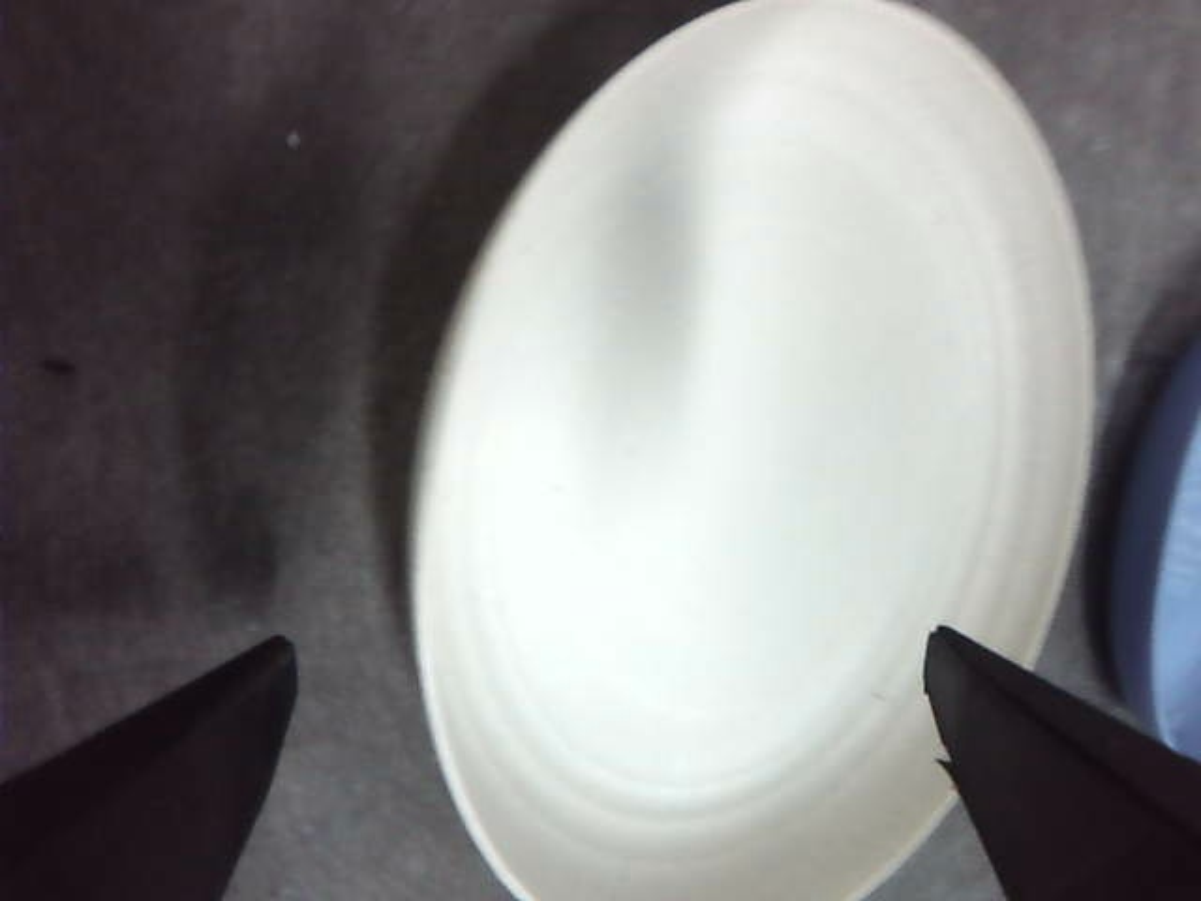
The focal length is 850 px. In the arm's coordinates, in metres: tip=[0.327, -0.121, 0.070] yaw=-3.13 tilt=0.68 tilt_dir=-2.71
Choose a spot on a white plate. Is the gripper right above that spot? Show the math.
White plate: at (751, 451)
Where the gripper would land: (485, 594)
Offset right in the image: about 0.069 m
Offset up in the image: about 0.022 m
Image right, in the arm's axes = (cos(yaw), sin(yaw)) = (cos(-3.13), sin(-3.13)) = (-1.000, -0.012)
Image up, in the arm's axes = (-sin(yaw), cos(yaw)) = (0.012, -1.000)
Move = offset right * image right + offset up * image up = 0.069 * (-1.000, -0.012) + 0.022 * (0.012, -1.000) = (-0.069, -0.023) m
Goal = tip + move = (0.327, -0.121) + (-0.069, -0.023) = (0.258, -0.144) m
Length of the move = sqrt((-0.069)^2 + (-0.023)^2) = 0.073 m
Lined up (within 0.02 m)? 0.073 >= 0.02, so no
